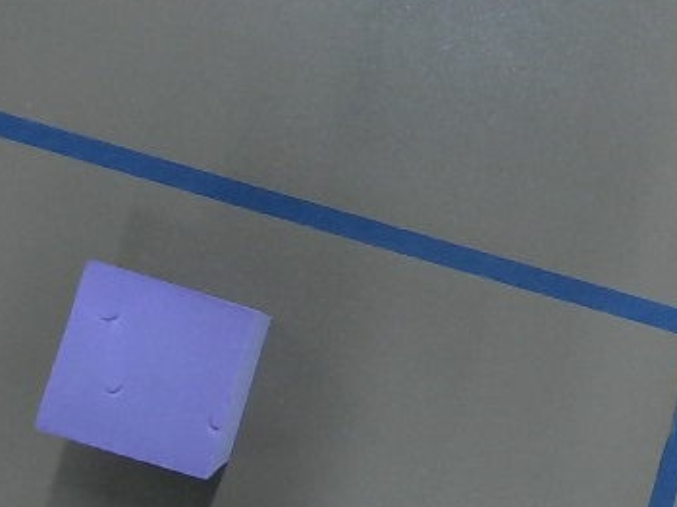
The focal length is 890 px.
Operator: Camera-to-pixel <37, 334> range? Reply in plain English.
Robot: Close to 36.6 cm.
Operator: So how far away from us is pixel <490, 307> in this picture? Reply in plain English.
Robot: It's about 36.6 cm away.
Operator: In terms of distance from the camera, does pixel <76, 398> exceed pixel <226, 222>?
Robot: no
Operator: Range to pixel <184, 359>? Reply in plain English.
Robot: Maybe 30.5 cm.
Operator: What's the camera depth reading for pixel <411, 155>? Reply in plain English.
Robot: Pixel <411, 155> sits about 37.3 cm away.
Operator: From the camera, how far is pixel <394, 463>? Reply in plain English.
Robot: That's 35.9 cm.
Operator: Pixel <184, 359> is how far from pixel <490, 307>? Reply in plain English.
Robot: 13.2 cm or so.
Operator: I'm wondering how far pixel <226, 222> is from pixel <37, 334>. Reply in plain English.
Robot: The distance is about 9.0 cm.
